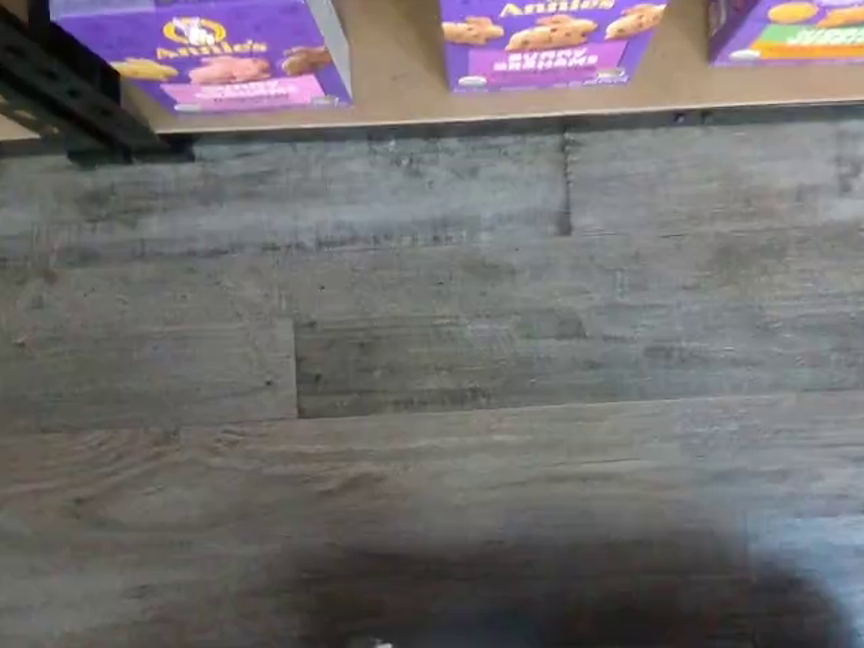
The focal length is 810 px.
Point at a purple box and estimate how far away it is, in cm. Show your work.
Pixel: (502, 46)
Opposite edges: (446, 45), (647, 45)
Span in the image = 647 - 446 = 201 px
True span ≈ 13.6 cm
Depth = focal length × true span / span in the image = 810 × 13.6 / 201 = 54.8 cm
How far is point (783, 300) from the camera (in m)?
0.677
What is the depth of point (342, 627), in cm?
67.9
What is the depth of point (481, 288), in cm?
68.9
